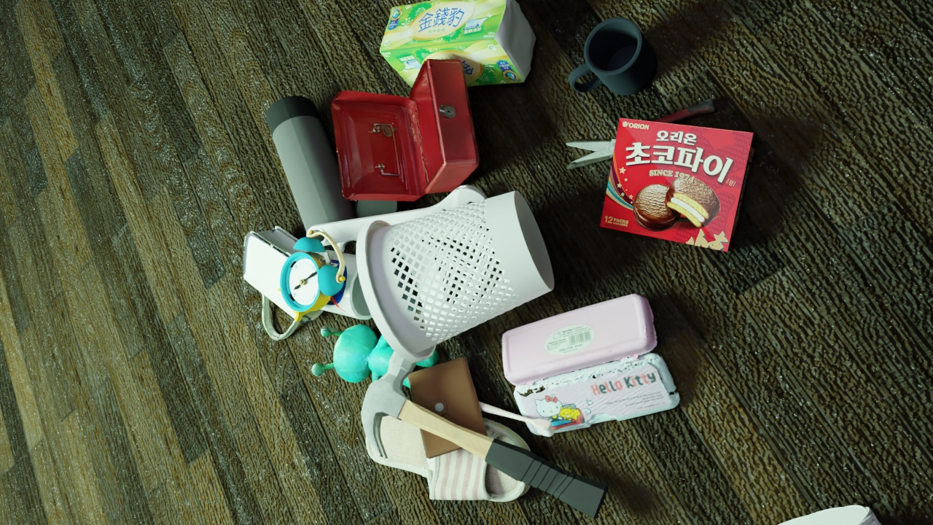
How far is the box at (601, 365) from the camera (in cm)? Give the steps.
Opposite edges: (506, 380), (656, 336)
True size across the line of sight ≈ 19.3 cm
Size in pixels = √((656 - 506)² + (380 - 336)²) = 156 px
Focal length ≈ 670 px
Distance from the camera = focal length · true size / size in pixels = 670 · 19.3 / 156 = 82.9 cm
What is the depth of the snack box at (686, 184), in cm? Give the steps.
Opposite edges: (610, 165), (743, 188)
True size across the line of sight ≈ 16.0 cm
Size in pixels = √((743 - 610)² + (188 - 165)²) = 135 px
Distance from the camera = focal length · true size / size in pixels = 670 · 16.0 / 135 = 79.4 cm
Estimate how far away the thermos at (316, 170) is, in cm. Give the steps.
Opposite edges: (284, 97), (331, 221)
True size across the line of sight ≈ 21.1 cm
Size in pixels = √((331 - 284)² + (221 - 97)²) = 133 px
Distance from the camera = focal length · true size / size in pixels = 670 · 21.1 / 133 = 106.3 cm
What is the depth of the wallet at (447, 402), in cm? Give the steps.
Opposite edges: (435, 365), (458, 449)
True size across the line of sight ≈ 11.8 cm
Size in pixels = √((458 - 435)² + (449 - 365)²) = 87 px
Distance from the camera = focal length · true size / size in pixels = 670 · 11.8 / 87 = 90.9 cm
